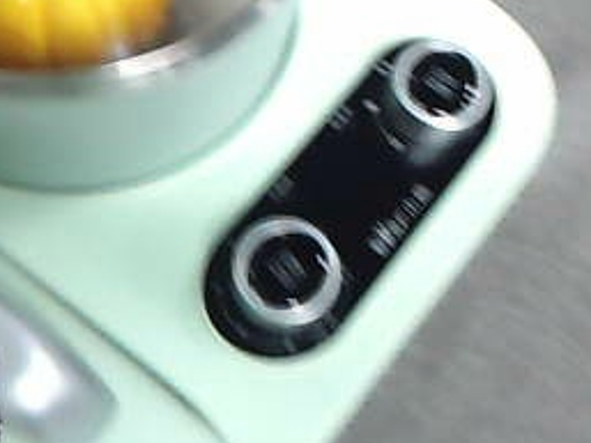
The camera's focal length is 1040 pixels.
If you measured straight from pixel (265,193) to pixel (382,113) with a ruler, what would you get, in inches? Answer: approx. 1.9 inches
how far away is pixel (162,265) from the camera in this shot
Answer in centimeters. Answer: approx. 34.3 centimeters
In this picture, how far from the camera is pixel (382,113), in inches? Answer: approx. 14.1 inches
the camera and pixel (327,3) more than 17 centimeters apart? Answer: yep
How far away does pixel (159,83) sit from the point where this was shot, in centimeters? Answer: approx. 27.5 centimeters
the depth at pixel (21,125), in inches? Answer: approx. 11.4 inches
